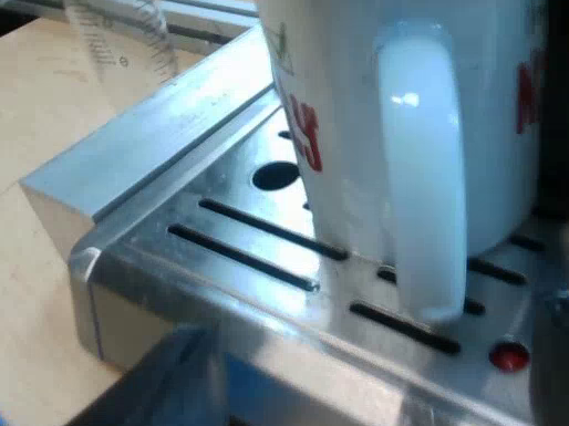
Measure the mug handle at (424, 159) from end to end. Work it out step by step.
True size ≈ 7.0 cm
Edge pixels: (412, 26), (439, 323)
Apparent size = √((439 − 412)² + (323 − 26)²) = 298 px
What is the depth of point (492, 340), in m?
0.187
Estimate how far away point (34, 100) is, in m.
0.453
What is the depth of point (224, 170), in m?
0.264
